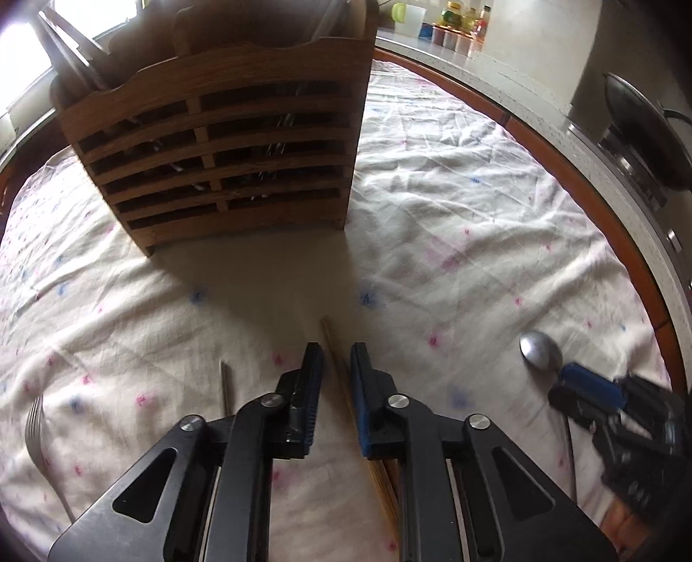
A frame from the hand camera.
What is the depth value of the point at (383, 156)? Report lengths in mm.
217 millimeters
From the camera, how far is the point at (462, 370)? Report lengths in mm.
127 millimeters
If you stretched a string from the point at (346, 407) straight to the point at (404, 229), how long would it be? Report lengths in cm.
11.8 centimeters
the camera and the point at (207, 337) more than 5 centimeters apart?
yes
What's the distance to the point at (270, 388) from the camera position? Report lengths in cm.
11.7 centimeters
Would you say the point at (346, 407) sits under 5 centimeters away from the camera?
no
